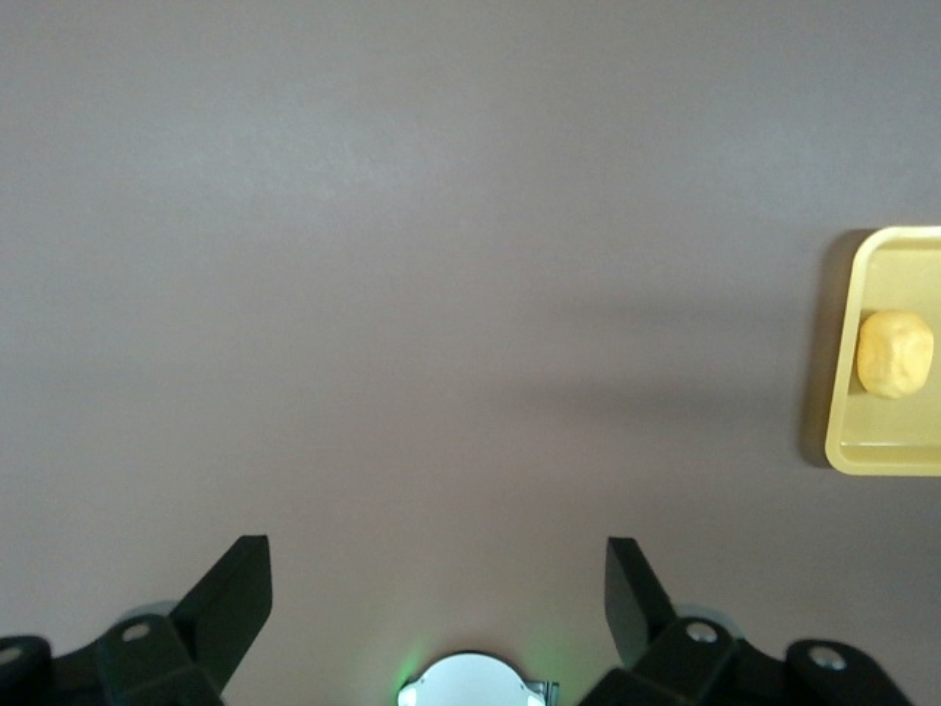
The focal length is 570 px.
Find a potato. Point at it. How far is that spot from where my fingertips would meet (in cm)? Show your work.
Where the fingertips would meet: pixel (439, 574), depth ≈ 16.4 cm
Potato: pixel (896, 355), depth ≈ 56.8 cm
Ahead = object depth - fingertip depth = 56.8 - 16.4 = 40.4 cm
Right of the fingertips ≈ 43.4 cm
Down from the fingertips ≈ -6.6 cm
Distance = sqrt(ahead^2 + right^2 + down^2) = sqrt(40.4^2 + 43.4^2 + (-6.6)^2) = 59.7 cm
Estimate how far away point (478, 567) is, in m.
0.691
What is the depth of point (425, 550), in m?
0.690
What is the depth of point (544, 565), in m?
0.686
